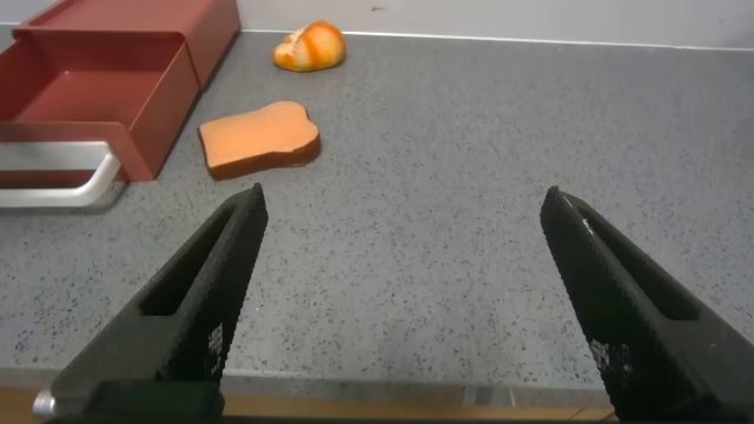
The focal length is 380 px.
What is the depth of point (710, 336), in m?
0.07
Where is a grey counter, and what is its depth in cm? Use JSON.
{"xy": [471, 212], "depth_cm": 35.0}
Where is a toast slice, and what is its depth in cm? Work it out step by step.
Pixel: (259, 136)
Edge pixels: (204, 152), (316, 126)
Apparent size = sqrt((316 - 204)^2 + (152 - 126)^2) = 115 px
Real size: about 11.2 cm
Depth = focal length * real size / apparent size = 380 * 11.2 / 115 = 37.0 cm
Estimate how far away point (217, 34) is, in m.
0.52
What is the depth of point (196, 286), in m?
0.08
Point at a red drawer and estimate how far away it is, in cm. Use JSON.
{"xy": [88, 88], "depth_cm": 47.7}
